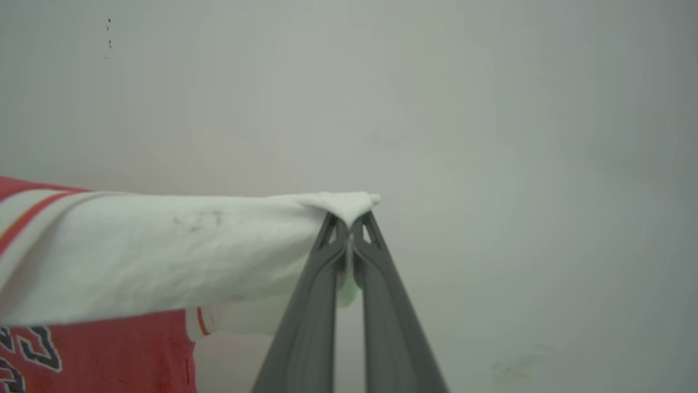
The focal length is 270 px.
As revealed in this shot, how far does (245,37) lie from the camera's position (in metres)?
0.328

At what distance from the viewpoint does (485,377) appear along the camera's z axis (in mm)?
432

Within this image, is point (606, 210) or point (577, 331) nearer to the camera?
point (606, 210)

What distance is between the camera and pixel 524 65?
328 mm

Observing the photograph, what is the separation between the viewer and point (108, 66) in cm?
32.5

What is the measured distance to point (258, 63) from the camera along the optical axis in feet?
1.085

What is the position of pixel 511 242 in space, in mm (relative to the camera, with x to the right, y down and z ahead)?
(233, 70, 376)

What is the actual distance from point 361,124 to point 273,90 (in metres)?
0.119

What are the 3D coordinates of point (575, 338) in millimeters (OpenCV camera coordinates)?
(366, 234, 411)

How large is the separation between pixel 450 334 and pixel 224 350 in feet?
1.190

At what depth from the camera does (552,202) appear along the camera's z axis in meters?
0.360

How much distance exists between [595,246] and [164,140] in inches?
24.48

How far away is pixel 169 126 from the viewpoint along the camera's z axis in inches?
13.52

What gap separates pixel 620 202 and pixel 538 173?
0.128 m

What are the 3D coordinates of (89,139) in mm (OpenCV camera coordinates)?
(-351, -73, 350)

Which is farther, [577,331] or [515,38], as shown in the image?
[577,331]

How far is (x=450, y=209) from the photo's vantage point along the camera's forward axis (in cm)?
36.7

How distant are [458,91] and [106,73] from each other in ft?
1.477

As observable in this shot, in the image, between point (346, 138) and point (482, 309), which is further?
point (482, 309)

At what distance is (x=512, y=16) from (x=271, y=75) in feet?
0.996

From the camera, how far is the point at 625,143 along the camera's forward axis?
13.27 inches
